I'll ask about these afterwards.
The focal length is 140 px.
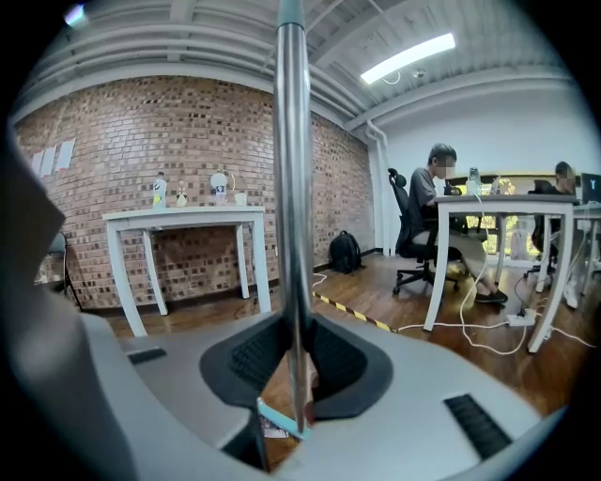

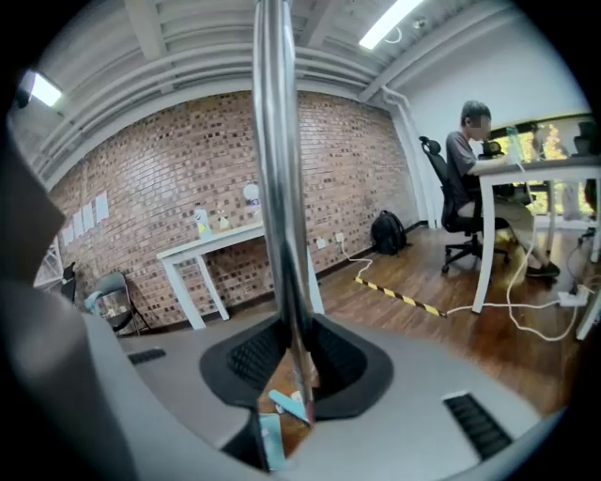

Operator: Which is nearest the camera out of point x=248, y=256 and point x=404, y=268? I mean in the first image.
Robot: point x=248, y=256
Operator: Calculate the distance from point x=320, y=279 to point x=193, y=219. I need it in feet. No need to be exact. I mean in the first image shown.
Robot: 5
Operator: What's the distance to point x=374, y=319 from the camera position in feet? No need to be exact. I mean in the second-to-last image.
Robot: 3
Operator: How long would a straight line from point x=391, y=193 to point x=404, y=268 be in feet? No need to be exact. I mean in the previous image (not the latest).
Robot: 5
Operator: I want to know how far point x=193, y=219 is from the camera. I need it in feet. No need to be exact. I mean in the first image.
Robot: 2
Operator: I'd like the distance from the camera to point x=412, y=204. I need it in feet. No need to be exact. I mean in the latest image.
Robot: 7
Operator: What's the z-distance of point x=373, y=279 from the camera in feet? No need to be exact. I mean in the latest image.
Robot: 4
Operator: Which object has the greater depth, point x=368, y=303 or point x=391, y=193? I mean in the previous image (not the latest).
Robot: point x=391, y=193
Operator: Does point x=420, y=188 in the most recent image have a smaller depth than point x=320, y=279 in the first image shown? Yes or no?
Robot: no
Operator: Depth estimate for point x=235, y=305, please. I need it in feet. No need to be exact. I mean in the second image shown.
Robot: 4
